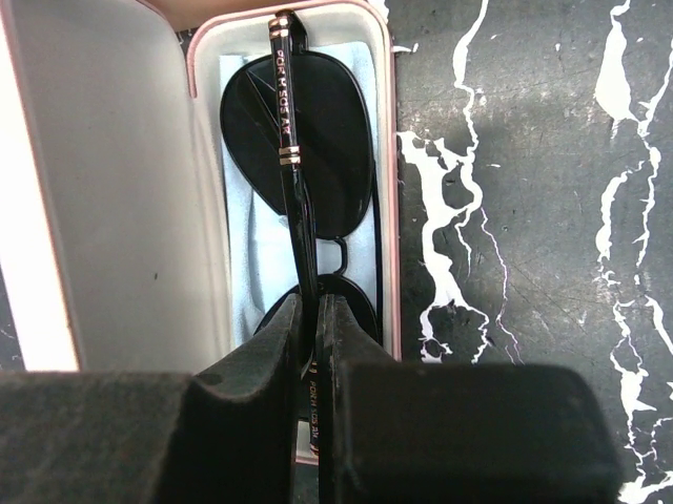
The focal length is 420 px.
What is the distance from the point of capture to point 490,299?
0.143 m

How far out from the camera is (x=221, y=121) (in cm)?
14.2

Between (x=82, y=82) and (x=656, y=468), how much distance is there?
21.0 cm

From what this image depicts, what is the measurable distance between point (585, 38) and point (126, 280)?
15.1 centimetres

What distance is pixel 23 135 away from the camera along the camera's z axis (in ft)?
0.257

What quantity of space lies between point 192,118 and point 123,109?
1.22 inches

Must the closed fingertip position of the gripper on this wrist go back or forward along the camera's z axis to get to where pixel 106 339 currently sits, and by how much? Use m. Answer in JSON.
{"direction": "back", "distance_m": 0.041}

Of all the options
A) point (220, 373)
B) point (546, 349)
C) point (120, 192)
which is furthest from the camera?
point (546, 349)

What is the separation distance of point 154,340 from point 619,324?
151 mm

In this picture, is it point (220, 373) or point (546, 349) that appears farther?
point (546, 349)

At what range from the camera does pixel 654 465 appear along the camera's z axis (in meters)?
0.140

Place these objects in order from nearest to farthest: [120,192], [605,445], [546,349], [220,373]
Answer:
1. [605,445]
2. [220,373]
3. [120,192]
4. [546,349]

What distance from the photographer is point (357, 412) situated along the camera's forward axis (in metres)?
0.038

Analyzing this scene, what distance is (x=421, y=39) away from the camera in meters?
0.131

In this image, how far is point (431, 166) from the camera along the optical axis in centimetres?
13.9

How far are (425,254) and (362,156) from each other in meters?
0.040

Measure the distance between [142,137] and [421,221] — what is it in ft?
0.305

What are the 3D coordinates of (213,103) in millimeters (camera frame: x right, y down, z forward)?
(-43, -54, 145)

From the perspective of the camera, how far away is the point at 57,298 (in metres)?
0.086

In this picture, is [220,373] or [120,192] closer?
[220,373]

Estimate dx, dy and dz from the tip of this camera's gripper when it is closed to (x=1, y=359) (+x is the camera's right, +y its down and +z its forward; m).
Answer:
(-0.172, 0.039, 0.070)

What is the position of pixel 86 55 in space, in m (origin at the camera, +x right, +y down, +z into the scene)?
(-0.060, -0.049, 0.099)

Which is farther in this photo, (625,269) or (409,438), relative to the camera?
(625,269)

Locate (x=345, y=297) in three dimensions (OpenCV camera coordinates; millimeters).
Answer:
(3, 15, 149)

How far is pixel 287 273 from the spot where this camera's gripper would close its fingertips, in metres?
0.016

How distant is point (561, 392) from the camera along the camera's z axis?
0.033 metres

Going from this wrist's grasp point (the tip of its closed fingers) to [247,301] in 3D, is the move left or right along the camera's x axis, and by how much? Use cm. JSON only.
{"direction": "left", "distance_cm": 2.7}
